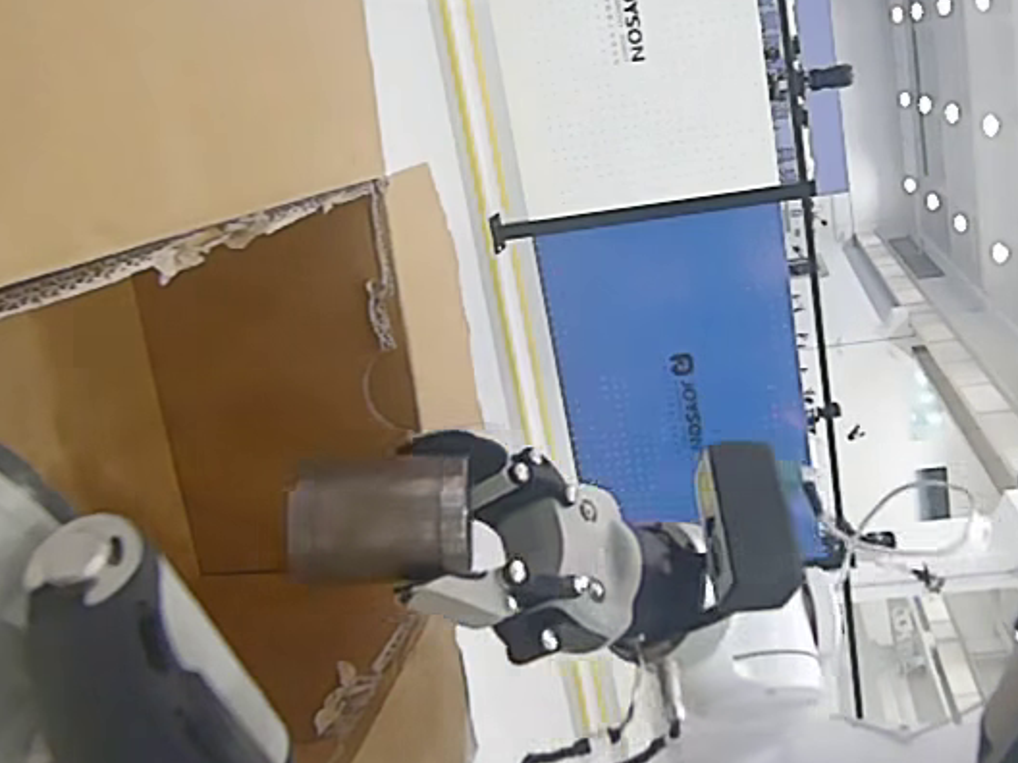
| the cylinder @ <359, 519> width (real) | 4.5 cm |
| range to the cylinder @ <359, 519> | 35.0 cm |
| physical length of the cylinder @ <359, 519> | 6.9 cm |
| the cardboard box @ <78, 158> depth (from camera) | 24.0 cm |
